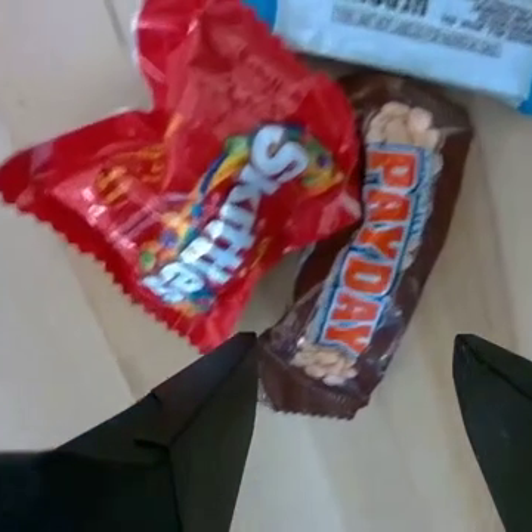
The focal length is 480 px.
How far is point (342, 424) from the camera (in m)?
0.16
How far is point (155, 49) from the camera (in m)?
0.10
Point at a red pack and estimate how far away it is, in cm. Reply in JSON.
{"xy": [186, 189], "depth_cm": 10.5}
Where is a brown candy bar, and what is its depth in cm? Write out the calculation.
Location: (328, 346)
Edges: (311, 415), (418, 82)
Size in the image = √((418 - 311)² + (415 - 82)²) = 350 px
Real size ≈ 9.7 cm
Depth = focal length × real size / size in the image = 480 × 9.7 / 350 = 13.3 cm
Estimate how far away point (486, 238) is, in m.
0.15
